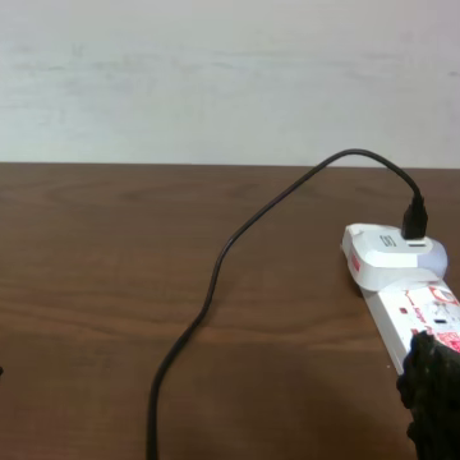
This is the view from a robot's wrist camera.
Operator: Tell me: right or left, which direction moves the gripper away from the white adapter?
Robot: Left.
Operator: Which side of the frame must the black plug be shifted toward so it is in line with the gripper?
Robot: Left.
